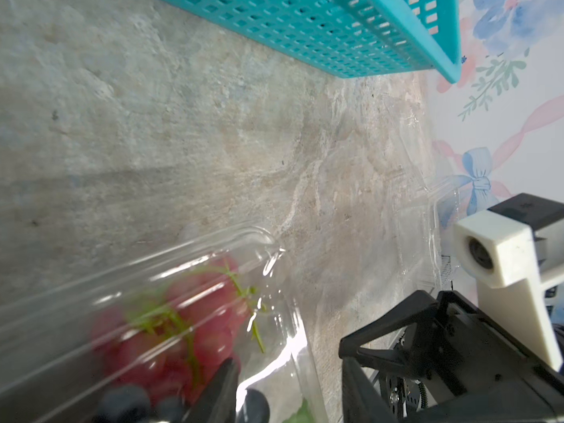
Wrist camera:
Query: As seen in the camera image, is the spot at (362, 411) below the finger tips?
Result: yes
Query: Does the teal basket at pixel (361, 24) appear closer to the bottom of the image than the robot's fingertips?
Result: no
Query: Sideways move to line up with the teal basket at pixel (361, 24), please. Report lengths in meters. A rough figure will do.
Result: right 0.04 m
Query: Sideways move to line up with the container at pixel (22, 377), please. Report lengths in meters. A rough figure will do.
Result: left 0.11 m
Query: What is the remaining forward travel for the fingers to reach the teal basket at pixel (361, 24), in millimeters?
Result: 125 mm
